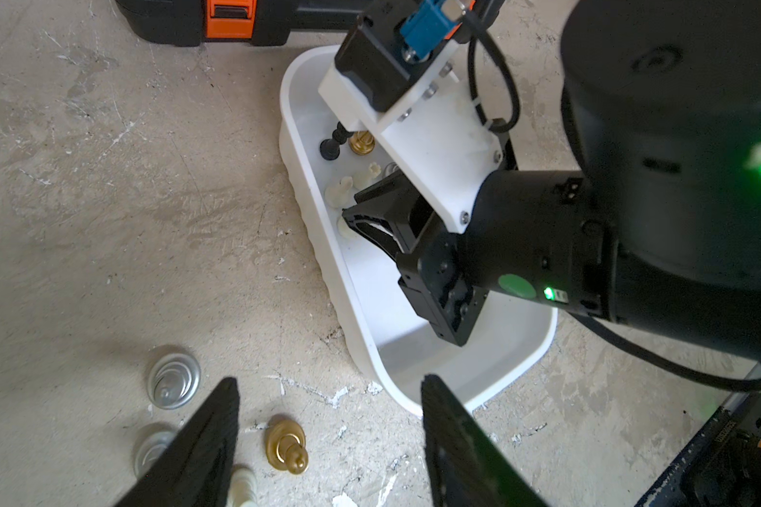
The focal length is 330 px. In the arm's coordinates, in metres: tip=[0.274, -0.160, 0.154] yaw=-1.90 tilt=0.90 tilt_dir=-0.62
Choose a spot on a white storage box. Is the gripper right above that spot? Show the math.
White storage box: pixel (398, 350)
Going straight down, the gripper lands at: (261, 370)
Offset right in the picture ≈ 0.104 m
Offset up in the picture ≈ 0.012 m
Picture right, in the arm's axes = (cos(yaw), sin(yaw)) = (cos(-1.90), sin(-1.90)) = (-0.323, -0.946)
Picture up, in the arm's axes = (-sin(yaw), cos(yaw)) = (0.946, -0.323)
Move = offset right × picture right + offset up × picture up = 0.104 × (-0.323, -0.946) + 0.012 × (0.946, -0.323) = (-0.022, -0.102) m
Goal = tip + move = (0.274, -0.160) + (-0.022, -0.102) = (0.252, -0.262) m
Length of the move = √((-0.022)² + (-0.102)²) = 0.104 m
Lined up (within 0.02 m)? 0.104 ≥ 0.02, so no
